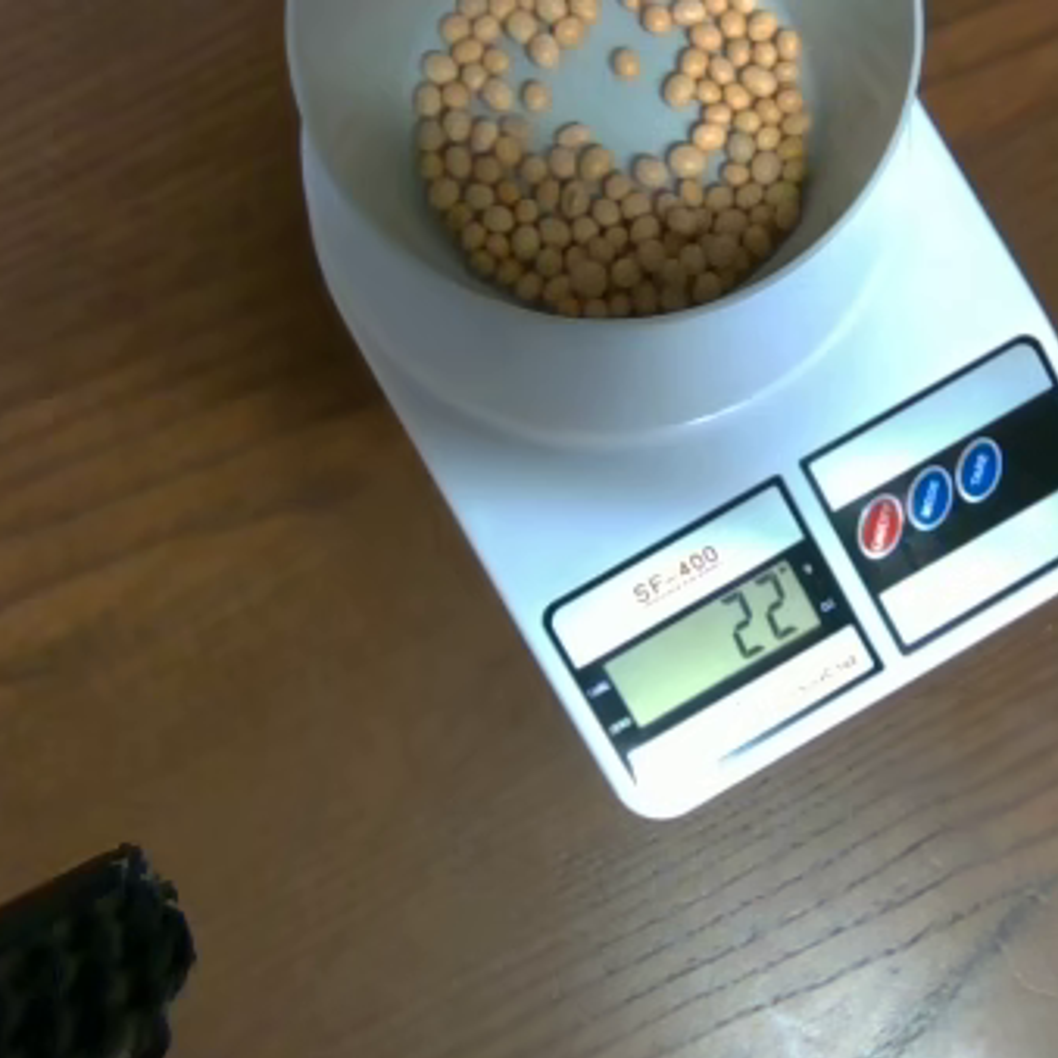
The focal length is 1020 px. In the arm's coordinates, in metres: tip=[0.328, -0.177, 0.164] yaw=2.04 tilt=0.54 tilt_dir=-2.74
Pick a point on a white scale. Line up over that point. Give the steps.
White scale: pixel (753, 557)
Going straight down, the gripper lands at: (627, 753)
Error right in the image ≈ 0.031 m
Error up in the image ≈ 0.048 m
Image right, in the arm's axes = (cos(yaw), sin(yaw)) = (cos(2.04), sin(2.04)) = (-0.452, 0.892)
Image up, in the arm's axes = (-sin(yaw), cos(yaw)) = (-0.892, -0.452)
Move = error right * image right + error up * image up = 0.031 * (-0.452, 0.892) + 0.048 * (-0.892, -0.452) = (-0.057, 0.006) m
New position = tip + move = (0.328, -0.177) + (-0.057, 0.006) = (0.271, -0.171) m
Distance to move = sqrt((-0.057)^2 + 0.006^2) = 0.057 m
Lined up to begin with (within 0.02 m)? 0.057 >= 0.02, so no
